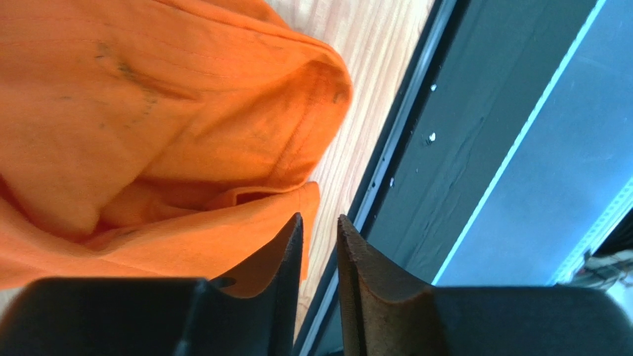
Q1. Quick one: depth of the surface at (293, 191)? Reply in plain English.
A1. 18.4 cm or so.

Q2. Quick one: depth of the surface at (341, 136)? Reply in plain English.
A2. 19.6 cm or so.

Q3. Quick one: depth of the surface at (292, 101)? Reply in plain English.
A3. 15.6 cm or so.

